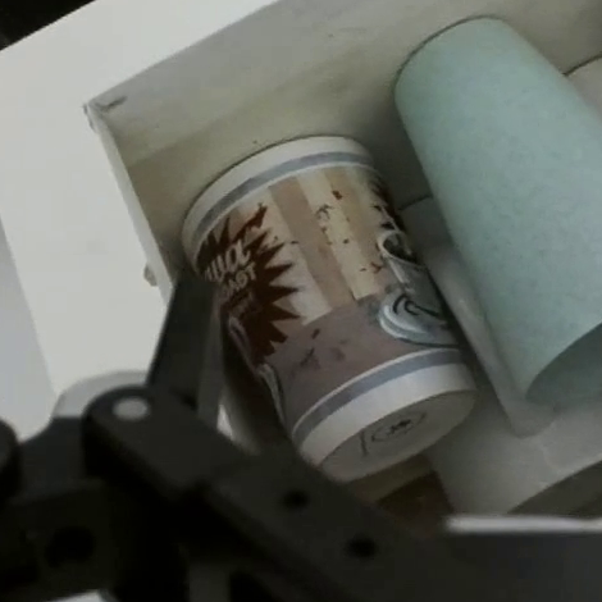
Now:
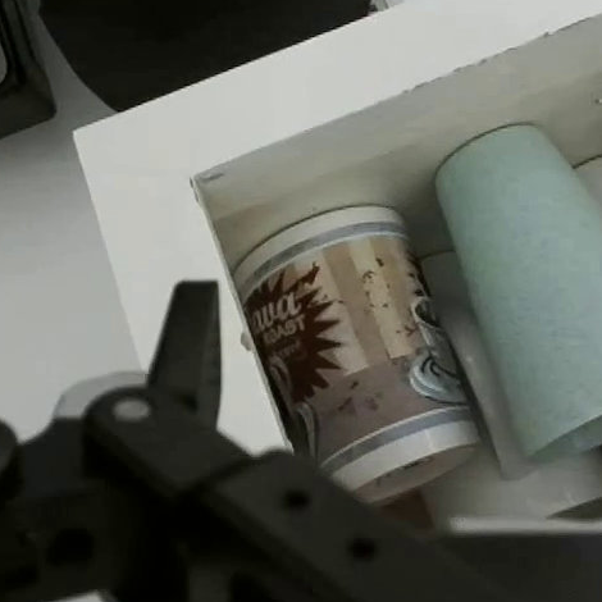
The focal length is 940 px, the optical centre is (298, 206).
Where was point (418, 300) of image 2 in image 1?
[386, 234]
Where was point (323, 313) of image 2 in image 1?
[274, 257]
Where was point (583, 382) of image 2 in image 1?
[572, 290]
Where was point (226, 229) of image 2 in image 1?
[151, 174]
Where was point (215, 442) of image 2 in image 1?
on the gripper
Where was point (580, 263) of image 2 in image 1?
[559, 156]
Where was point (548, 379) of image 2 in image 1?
[533, 296]
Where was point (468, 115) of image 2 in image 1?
[412, 8]
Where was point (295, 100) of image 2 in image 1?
[197, 4]
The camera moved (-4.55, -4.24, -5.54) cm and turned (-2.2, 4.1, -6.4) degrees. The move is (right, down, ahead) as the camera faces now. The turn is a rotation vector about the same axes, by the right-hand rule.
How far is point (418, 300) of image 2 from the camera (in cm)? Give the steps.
Match in image 1: (386, 234)
Lens distortion: small
Corrected for the turn = (386, 234) rotated by (2.2, -4.1, 6.4) degrees = (317, 204)
Shift in x = 317 - 418 = -101 px
Pixels from centre = 317 - 298 = 19 px
Depth = (focal length * move right - pixels from centre * move ahead) / shift = (940 * (-4.55) - 19 * (-5.54)) / (-101) = (-4277 - (-105.26)) / (-101) = -4171.74 / (-101) = 41.3 cm
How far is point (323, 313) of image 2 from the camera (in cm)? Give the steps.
Match in image 1: (274, 257)
Lens distortion: small
Corrected for the turn = (274, 257) rotated by (2.2, -4.1, 6.4) degrees = (203, 214)
Shift in x = 203 - 323 = -120 px
Pixels from centre = 203 - 298 = -95 px
Depth = (focal length * move right - pixels from centre * move ahead) / shift = (940 * (-4.55) - (-95) * (-5.54)) / (-120) = (-4277 - 526.3) / (-120) = -4803.3 / (-120) = 40.0 cm
